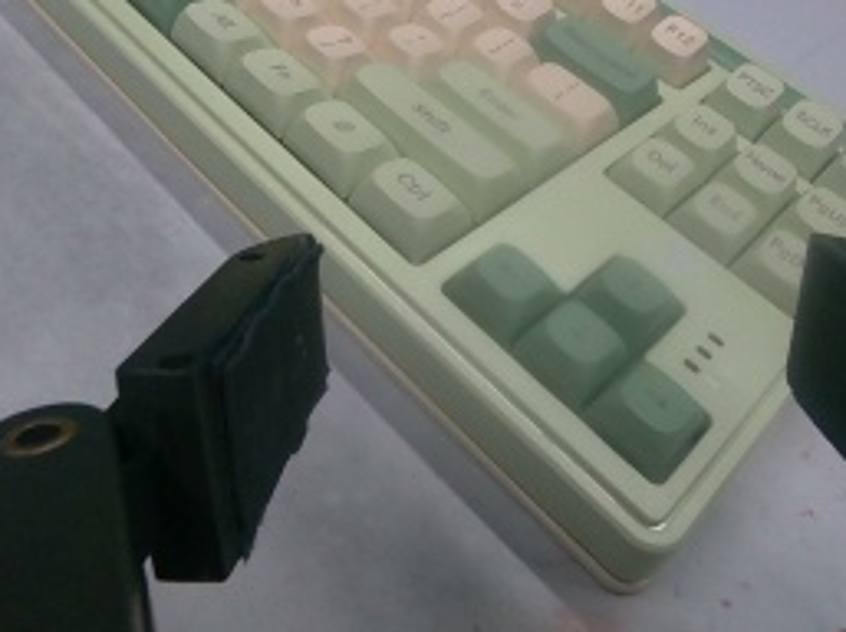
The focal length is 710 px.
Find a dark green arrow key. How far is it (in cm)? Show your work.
Position in the image: (581, 343)
Edges: (544, 323), (605, 384)
Apparent size = sqrt((605 - 544)^2 + (384 - 323)^2) = 86 px
Physical size: about 1.6 cm
Depth = focal length * physical size / apparent size = 710 * 1.6 / 86 = 13.2 cm
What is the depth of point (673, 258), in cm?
16.5
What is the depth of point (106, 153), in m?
0.176
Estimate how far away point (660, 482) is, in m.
0.130
